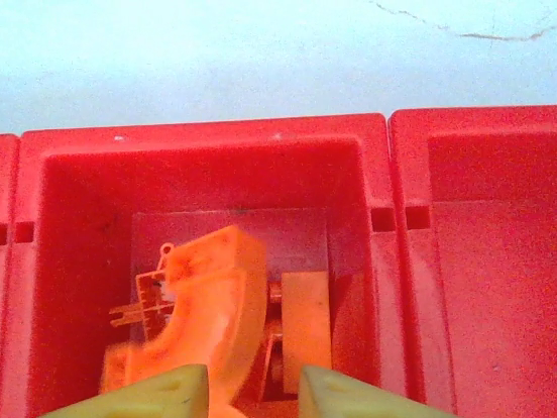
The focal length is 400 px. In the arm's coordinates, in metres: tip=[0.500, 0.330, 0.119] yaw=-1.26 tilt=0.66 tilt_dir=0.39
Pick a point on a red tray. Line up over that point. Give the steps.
Red tray: at (200, 141)
Going straight down, the gripper lands at: (262, 358)
Error right in the image ≈ -0.018 m
Error up in the image ≈ 0.070 m
Image right, in the arm's axes = (cos(yaw), sin(yaw)) = (cos(-1.26), sin(-1.26)) = (0.306, -0.952)
Image up, in the arm's axes = (-sin(yaw), cos(yaw)) = (0.952, 0.306)
Move = error right × image right + error up × image up = -0.018 × (0.306, -0.952) + 0.070 × (0.952, 0.306) = (0.061, 0.039) m
Target = tip + move = (0.500, 0.330) + (0.061, 0.039) = (0.561, 0.369) m
Length of the move = √(0.061² + 0.039²) = 0.072 m
Lined up to begin with (within 0.02 m)? 0.072 ≥ 0.02, so no
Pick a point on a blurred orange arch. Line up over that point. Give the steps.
Blurred orange arch: at (220, 302)
Going straight down, the gripper lands at: (262, 358)
Error right in the image ≈ -0.014 m
Error up in the image ≈ 0.020 m
Image right, in the arm's axes = (cos(yaw), sin(yaw)) = (cos(-1.26), sin(-1.26)) = (0.306, -0.952)
Image up, in the arm's axes = (-sin(yaw), cos(yaw)) = (0.952, 0.306)
Move = error right × image right + error up × image up = -0.014 × (0.306, -0.952) + 0.020 × (0.952, 0.306) = (0.015, 0.019) m
Target = tip + move = (0.500, 0.330) + (0.015, 0.019) = (0.515, 0.349) m
Length of the move = √(0.015² + 0.019²) = 0.024 m
Lined up to begin with (within 0.02 m)? 0.024 ≥ 0.02, so no
